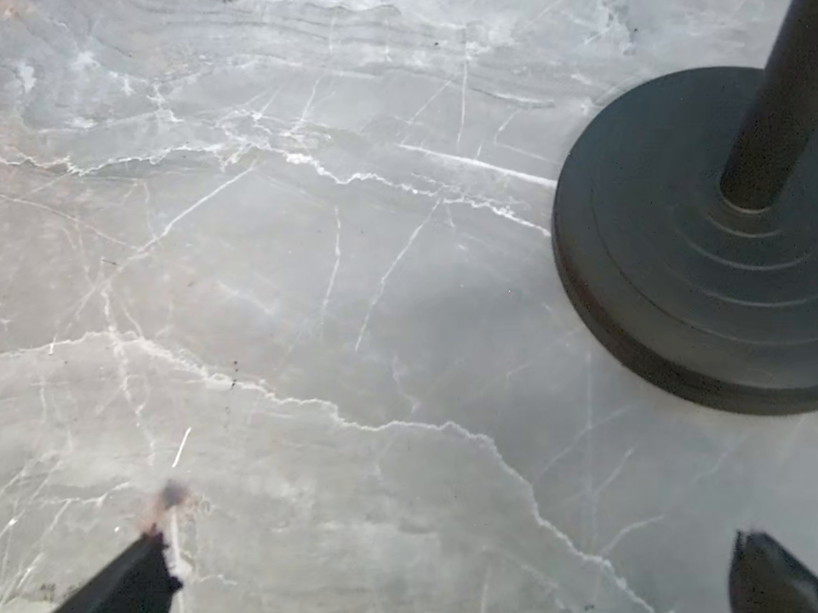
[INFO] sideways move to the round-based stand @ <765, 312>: right 8.8 cm
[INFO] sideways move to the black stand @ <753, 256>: right 8.7 cm
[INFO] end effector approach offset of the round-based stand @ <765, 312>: 7.5 cm
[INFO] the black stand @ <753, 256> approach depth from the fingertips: 8.6 cm
